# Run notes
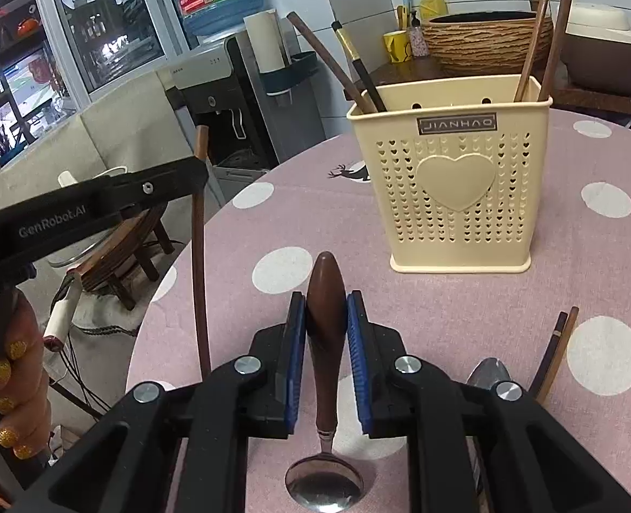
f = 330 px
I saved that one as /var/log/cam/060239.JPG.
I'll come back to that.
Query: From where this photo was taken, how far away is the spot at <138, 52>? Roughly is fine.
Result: roughly 86 centimeters
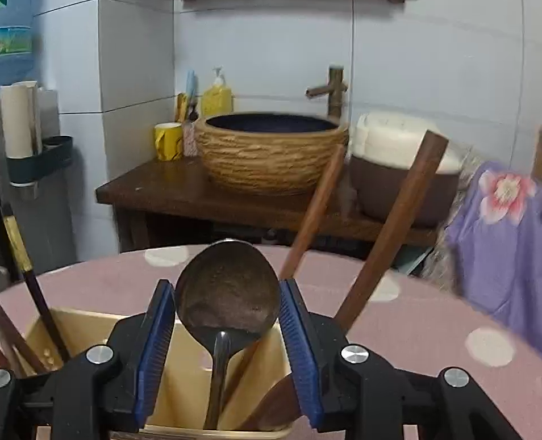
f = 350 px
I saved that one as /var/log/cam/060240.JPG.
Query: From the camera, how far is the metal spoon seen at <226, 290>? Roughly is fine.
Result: roughly 12 centimeters
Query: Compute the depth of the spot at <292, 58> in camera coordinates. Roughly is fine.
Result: roughly 100 centimeters
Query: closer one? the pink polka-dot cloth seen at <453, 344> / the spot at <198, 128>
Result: the pink polka-dot cloth seen at <453, 344>
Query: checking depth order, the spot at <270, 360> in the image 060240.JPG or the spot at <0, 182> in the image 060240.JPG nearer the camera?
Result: the spot at <270, 360> in the image 060240.JPG
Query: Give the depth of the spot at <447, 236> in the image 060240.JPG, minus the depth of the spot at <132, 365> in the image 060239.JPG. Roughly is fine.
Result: 34 centimeters
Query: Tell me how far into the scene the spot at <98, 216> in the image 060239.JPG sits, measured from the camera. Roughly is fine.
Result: roughly 10 centimeters
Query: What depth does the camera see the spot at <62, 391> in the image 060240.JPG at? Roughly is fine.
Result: roughly 6 centimeters
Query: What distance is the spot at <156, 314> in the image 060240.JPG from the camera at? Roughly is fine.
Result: roughly 10 centimeters
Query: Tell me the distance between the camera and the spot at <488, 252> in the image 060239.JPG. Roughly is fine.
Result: roughly 25 centimeters
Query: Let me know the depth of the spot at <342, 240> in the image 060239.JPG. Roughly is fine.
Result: roughly 37 centimeters
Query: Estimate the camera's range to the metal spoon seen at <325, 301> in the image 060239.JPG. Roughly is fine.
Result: roughly 12 centimeters
